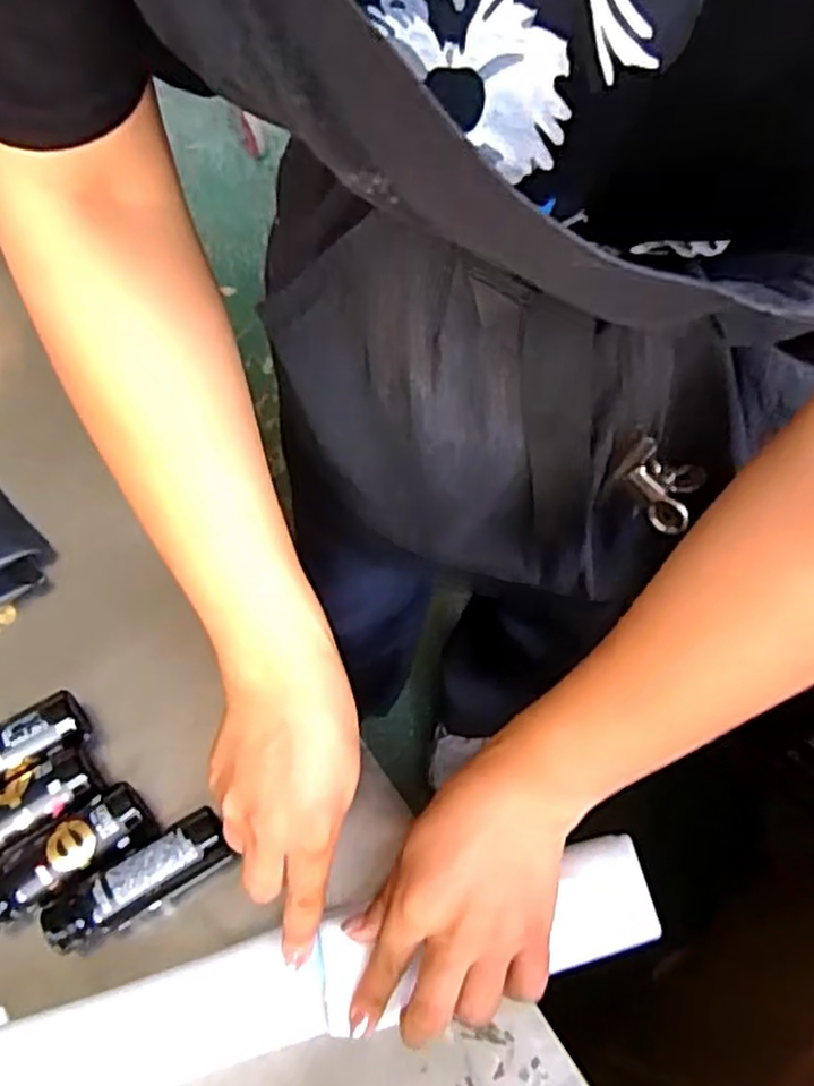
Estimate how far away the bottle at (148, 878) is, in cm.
46.2
